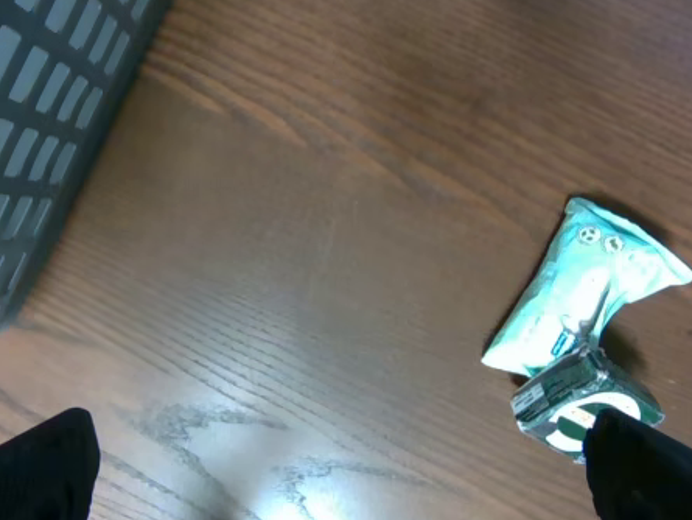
the spot at 638,147 depth value	340 millimetres.
depth to the spot at 218,238	340 millimetres.
the spot at 562,173 / the spot at 218,238 distance	235 millimetres.
spatial distance the spot at 16,134 to the spot at 98,488	245 millimetres.
